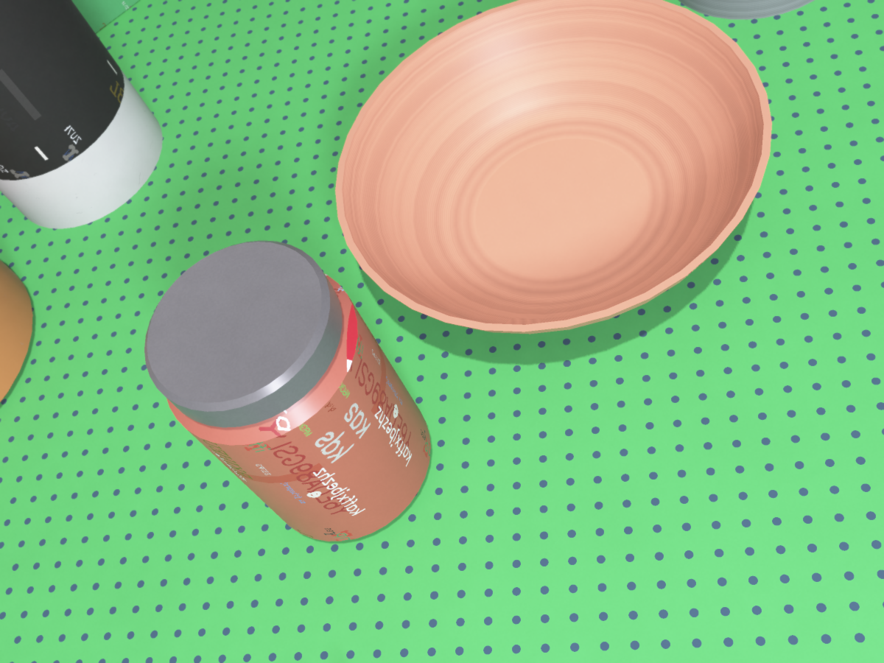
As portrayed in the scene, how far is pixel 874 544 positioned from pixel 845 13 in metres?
0.25

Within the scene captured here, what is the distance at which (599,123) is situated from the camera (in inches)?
18.68

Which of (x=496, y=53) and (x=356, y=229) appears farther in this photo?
(x=496, y=53)

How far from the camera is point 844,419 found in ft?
1.23

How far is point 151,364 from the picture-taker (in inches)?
12.96

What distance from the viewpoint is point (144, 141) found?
1.767 feet

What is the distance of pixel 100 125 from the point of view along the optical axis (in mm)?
509

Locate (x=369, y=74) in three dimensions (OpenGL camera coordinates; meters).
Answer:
(-0.038, 0.134, -0.542)

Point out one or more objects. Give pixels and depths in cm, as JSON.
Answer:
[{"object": "jar", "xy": [289, 390], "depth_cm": 31.6}]

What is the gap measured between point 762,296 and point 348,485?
0.18 m

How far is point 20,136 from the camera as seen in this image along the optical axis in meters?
0.49

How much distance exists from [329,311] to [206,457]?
0.487 ft

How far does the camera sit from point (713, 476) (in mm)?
378

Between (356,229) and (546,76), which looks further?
(546,76)

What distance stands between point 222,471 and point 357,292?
0.10m

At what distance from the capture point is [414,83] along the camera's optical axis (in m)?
0.48

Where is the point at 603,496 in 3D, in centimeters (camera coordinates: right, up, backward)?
(6.0, -6.1, -38.5)

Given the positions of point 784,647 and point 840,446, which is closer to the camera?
point 784,647
